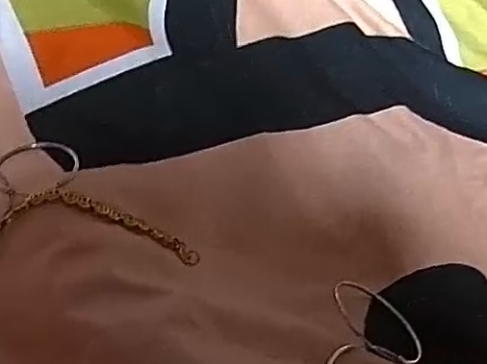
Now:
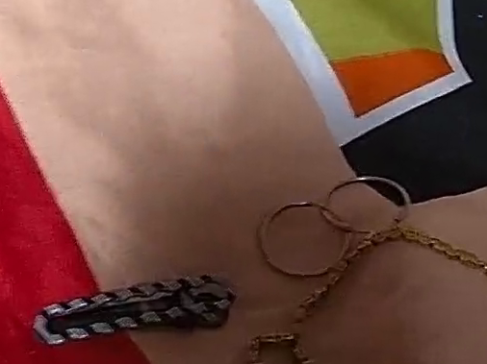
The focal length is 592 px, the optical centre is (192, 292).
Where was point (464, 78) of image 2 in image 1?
[164, 51]
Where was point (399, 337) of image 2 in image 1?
[41, 295]
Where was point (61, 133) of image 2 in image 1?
out of view
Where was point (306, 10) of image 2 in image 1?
out of view
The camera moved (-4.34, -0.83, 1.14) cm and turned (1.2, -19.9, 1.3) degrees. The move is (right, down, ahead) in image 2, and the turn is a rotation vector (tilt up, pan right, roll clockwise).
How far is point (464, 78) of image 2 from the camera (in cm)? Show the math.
In image 1: (164, 51)
Lens distortion: too large to triangulate
Estimated depth ≈ 21.0 cm
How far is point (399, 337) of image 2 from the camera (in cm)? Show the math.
In image 1: (41, 295)
Lens distortion: too large to triangulate
Estimated depth ≈ 16.2 cm
